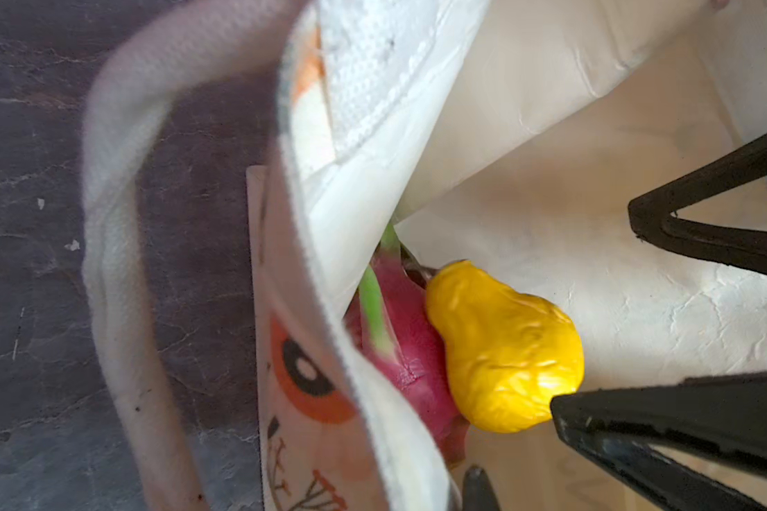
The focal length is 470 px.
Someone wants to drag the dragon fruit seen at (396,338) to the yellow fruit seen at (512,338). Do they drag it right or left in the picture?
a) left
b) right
b
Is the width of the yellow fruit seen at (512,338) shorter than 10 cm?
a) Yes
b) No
a
